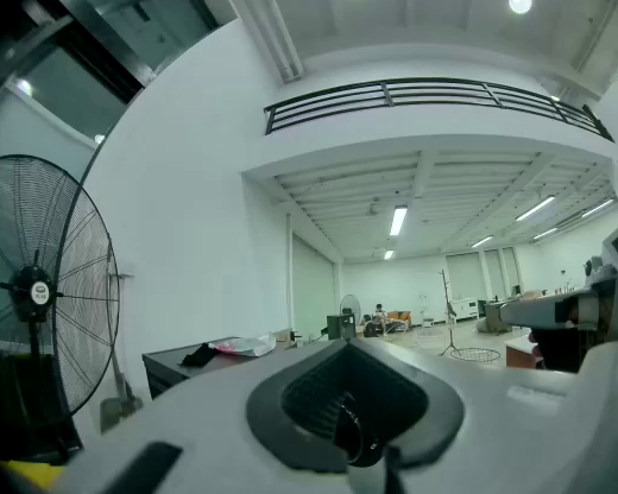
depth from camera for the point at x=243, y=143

1861 mm

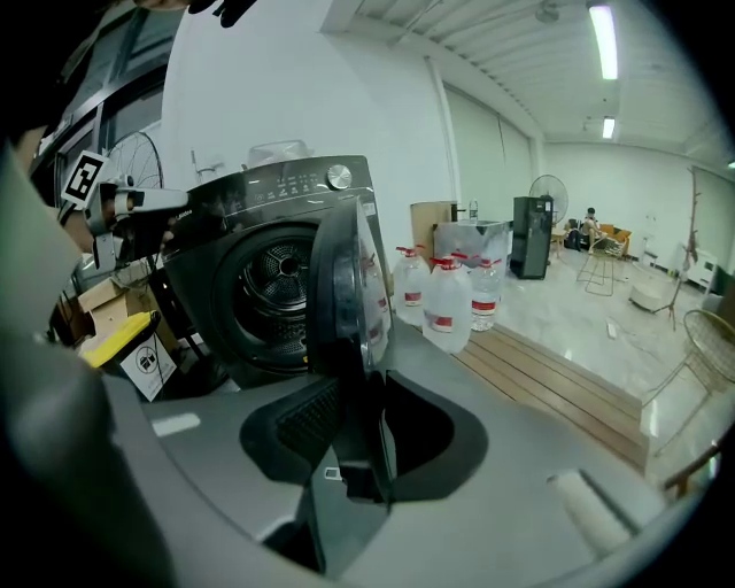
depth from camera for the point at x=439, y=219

1500 mm

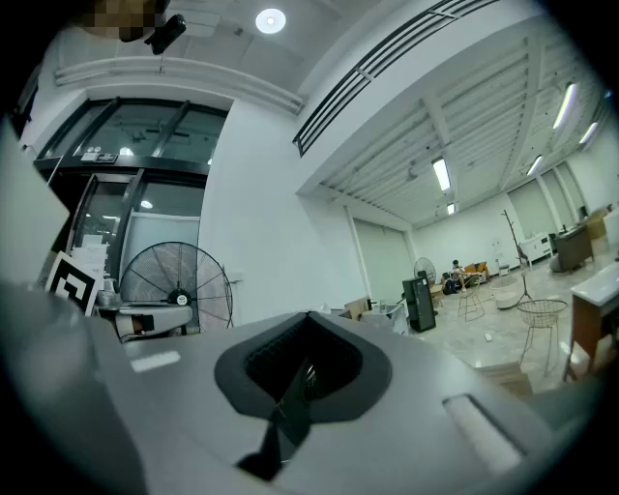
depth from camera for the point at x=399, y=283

3589 mm

